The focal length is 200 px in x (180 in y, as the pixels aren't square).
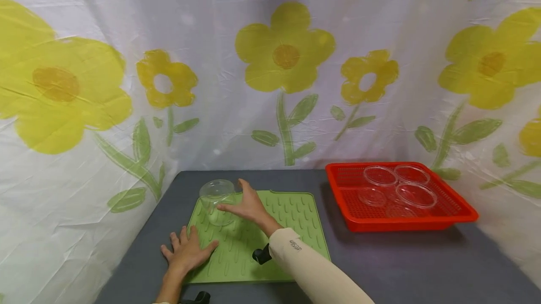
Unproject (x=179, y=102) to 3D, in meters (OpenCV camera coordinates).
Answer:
(-0.294, -0.172, 0.631)

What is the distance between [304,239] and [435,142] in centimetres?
60.7

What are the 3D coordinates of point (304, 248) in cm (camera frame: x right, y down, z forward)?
(5.6, 20.0, 38.3)

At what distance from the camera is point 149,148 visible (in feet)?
1.848

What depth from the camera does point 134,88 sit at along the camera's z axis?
483mm

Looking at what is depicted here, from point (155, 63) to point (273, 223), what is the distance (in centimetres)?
55.9

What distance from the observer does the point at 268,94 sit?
0.633m

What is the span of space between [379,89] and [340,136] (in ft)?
0.697

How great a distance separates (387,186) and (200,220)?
0.600 metres

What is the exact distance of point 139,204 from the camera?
55.6 cm

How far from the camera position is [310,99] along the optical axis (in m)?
0.668

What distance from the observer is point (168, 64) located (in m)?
0.561

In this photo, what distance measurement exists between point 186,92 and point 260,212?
446 mm

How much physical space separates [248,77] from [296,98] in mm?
167

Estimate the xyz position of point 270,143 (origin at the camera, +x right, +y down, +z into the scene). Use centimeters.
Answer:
(-1.7, -3.8, 78.3)

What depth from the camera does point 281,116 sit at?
2.293ft

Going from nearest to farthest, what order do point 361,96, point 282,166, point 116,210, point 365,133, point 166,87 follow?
point 116,210
point 166,87
point 361,96
point 365,133
point 282,166

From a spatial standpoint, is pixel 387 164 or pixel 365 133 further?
pixel 365 133

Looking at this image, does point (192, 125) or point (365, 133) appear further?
point (365, 133)

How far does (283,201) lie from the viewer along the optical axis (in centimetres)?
69.5

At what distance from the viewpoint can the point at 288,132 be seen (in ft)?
2.470

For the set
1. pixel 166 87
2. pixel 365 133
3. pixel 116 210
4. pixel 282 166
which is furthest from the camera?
pixel 282 166

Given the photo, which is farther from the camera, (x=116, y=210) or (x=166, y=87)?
(x=166, y=87)
